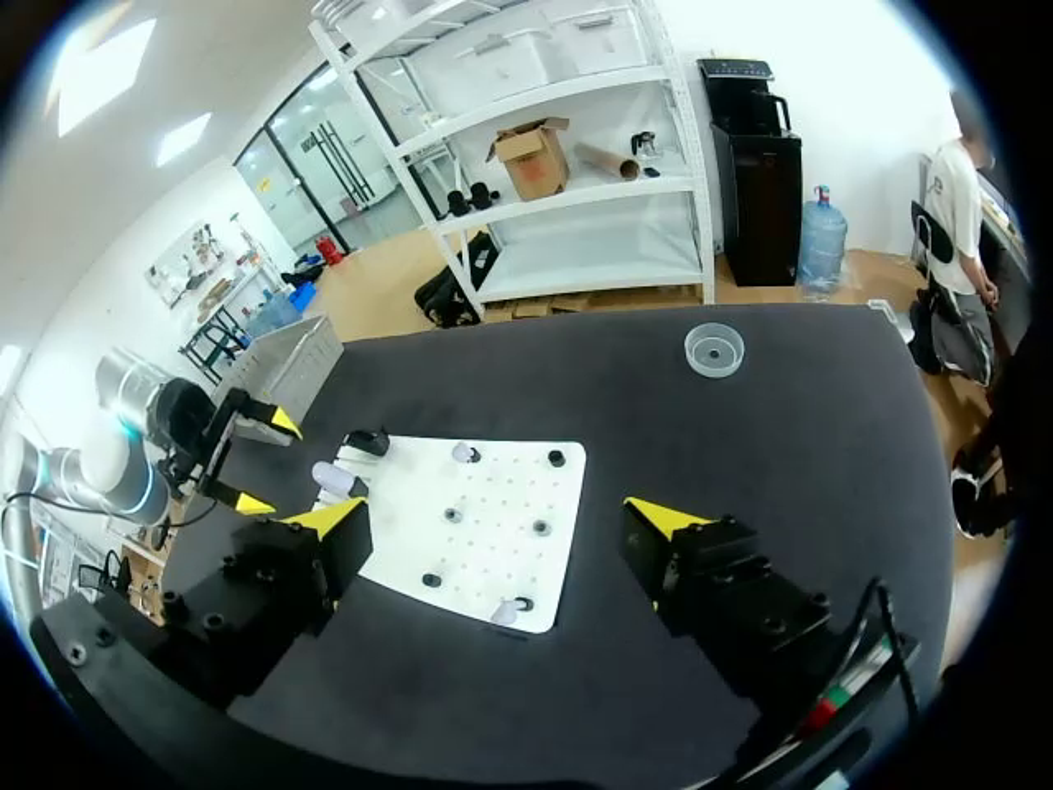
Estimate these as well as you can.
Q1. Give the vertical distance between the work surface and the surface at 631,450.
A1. 0 centimeters

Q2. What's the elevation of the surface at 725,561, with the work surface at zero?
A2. 17 centimeters

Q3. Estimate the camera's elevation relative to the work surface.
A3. 26 centimeters

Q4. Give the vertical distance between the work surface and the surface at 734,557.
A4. 17 centimeters

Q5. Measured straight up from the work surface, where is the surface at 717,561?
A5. 17 centimeters

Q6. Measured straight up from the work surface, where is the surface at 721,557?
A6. 17 centimeters

